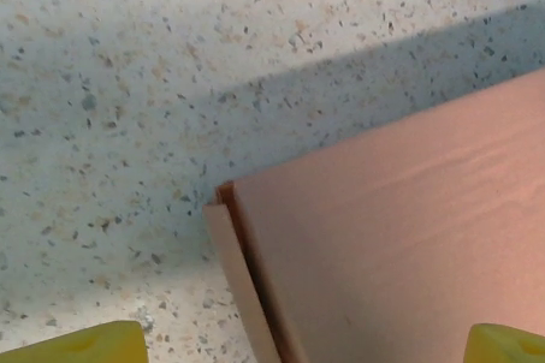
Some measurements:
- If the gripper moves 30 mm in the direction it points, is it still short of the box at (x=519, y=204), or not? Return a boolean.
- True
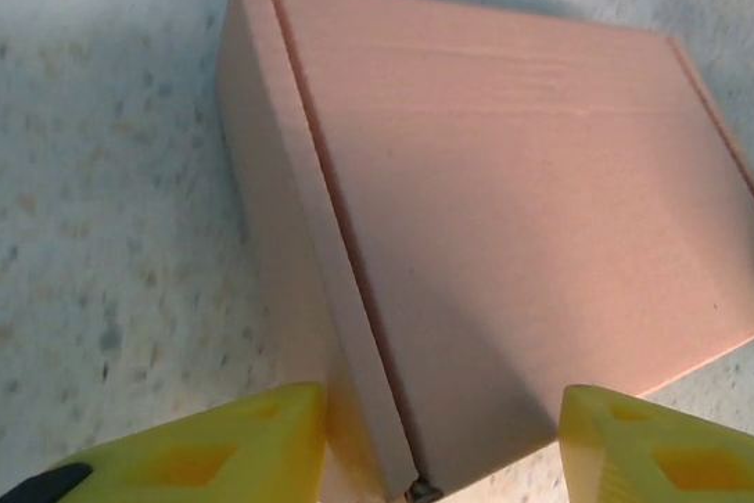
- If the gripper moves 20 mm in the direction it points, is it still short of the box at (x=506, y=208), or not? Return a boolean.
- True
